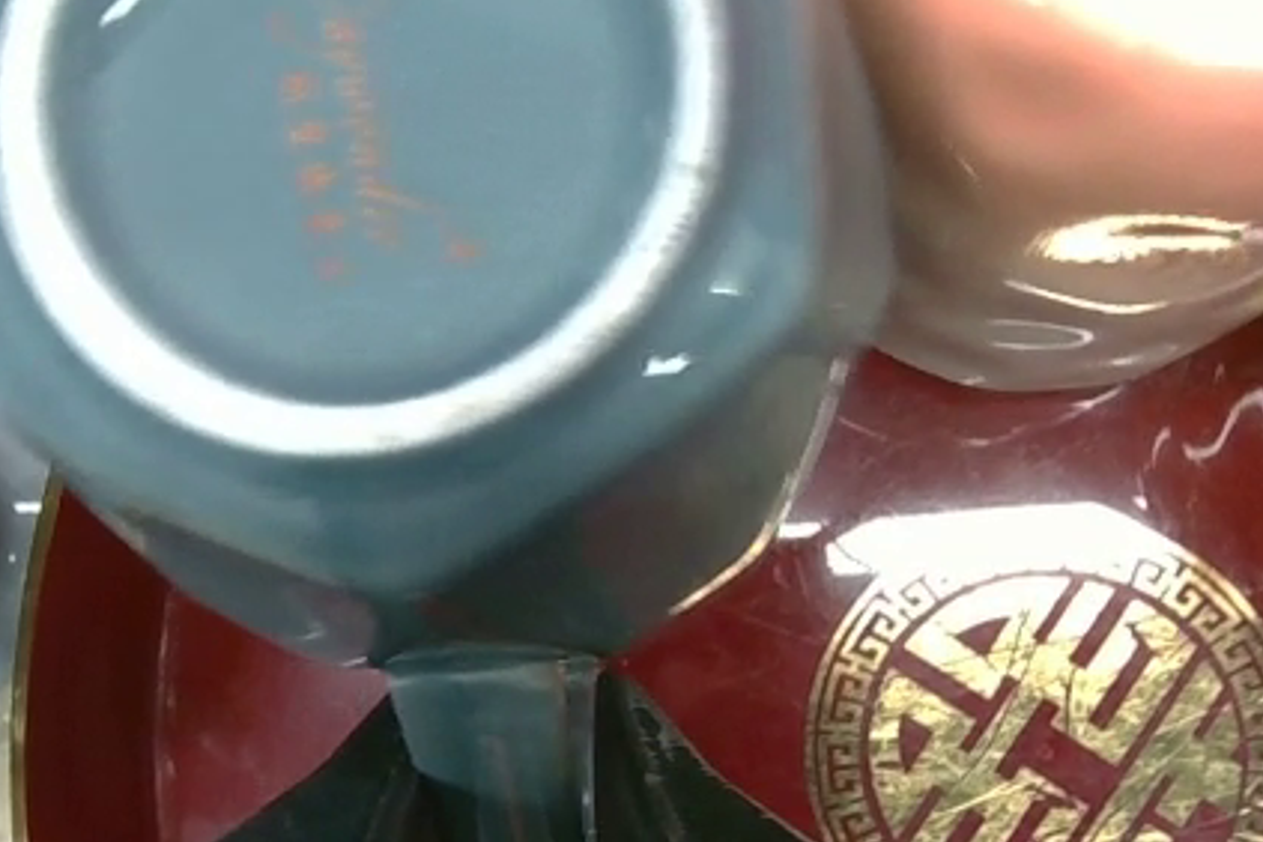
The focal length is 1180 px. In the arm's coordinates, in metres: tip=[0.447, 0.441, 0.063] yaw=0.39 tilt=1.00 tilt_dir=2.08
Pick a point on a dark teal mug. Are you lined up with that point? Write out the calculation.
Dark teal mug: at (392, 156)
Spot straight below the gripper: (569, 701)
Gap right in the image ≈ 0.007 m, ignoring height (the point only appears left of the landing spot because of the viewpoint)
Gap up in the image ≈ 0.036 m
Image right, in the arm's axes = (cos(yaw), sin(yaw)) = (cos(0.39), sin(0.39)) = (0.925, 0.380)
Image up, in the arm's axes = (-sin(yaw), cos(yaw)) = (-0.380, 0.925)
Move = gap right * image right + gap up * image up = 0.007 * (0.925, 0.380) + 0.036 * (-0.380, 0.925) = (-0.007, 0.036) m
Target = tip + move = (0.447, 0.441) + (-0.007, 0.036) = (0.440, 0.477) m
Distance to move = sqrt((-0.007)^2 + 0.036^2) = 0.037 m
Lined up (within 0.02 m)? 0.037 >= 0.02, so no
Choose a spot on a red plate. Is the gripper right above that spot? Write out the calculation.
Red plate: at (750, 733)
Spot straight below the gripper: (569, 701)
Gap right in the image ≈ 0.027 m
Gap up in the image ≈ -0.005 m
Image right, in the arm's axes = (cos(yaw), sin(yaw)) = (cos(0.39), sin(0.39)) = (0.925, 0.380)
Image up, in the arm's axes = (-sin(yaw), cos(yaw)) = (-0.380, 0.925)
Move = gap right * image right + gap up * image up = 0.027 * (0.925, 0.380) + (-0.005) * (-0.380, 0.925) = (0.027, 0.006) m
Target = tip + move = (0.447, 0.441) + (0.027, 0.006) = (0.474, 0.447) m
Distance to move = sqrt(0.027^2 + 0.006^2) = 0.028 m
Lined up (within 0.02 m)? 0.028 >= 0.02, so no
